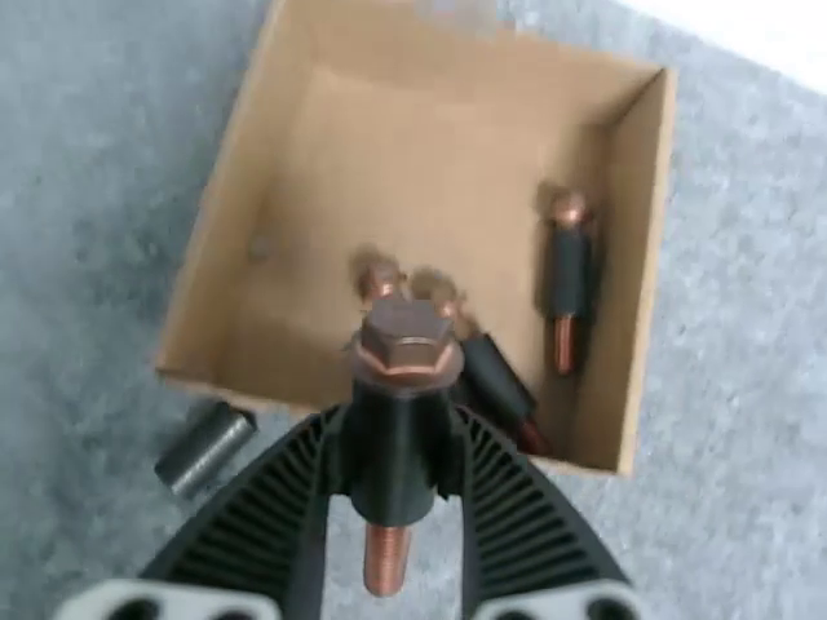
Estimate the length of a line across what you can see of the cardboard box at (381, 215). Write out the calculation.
True size ≈ 15.3 cm
Edge pixels: (208, 184), (654, 266)
Apparent size = sqrt((654 - 208)^2 + (266 - 184)^2) = 453 px
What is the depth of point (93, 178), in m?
0.244
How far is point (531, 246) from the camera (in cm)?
25.2
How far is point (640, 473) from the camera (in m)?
0.234
